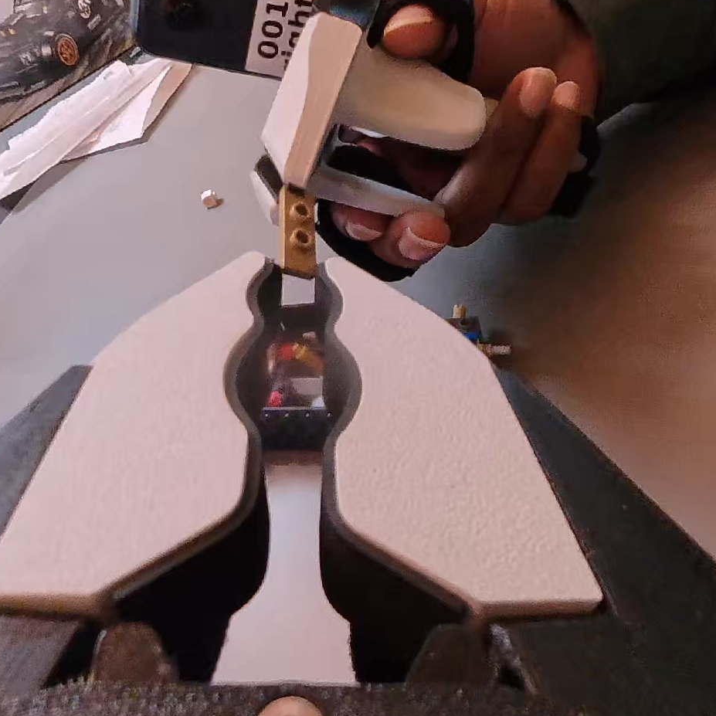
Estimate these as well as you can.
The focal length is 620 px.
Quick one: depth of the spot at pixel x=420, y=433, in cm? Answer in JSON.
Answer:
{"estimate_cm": 8.5}
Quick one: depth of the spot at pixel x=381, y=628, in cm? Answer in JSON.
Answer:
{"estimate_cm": 7.5}
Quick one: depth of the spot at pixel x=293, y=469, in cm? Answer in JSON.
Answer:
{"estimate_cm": 23.4}
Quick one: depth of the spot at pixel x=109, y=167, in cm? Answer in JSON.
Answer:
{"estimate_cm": 45.8}
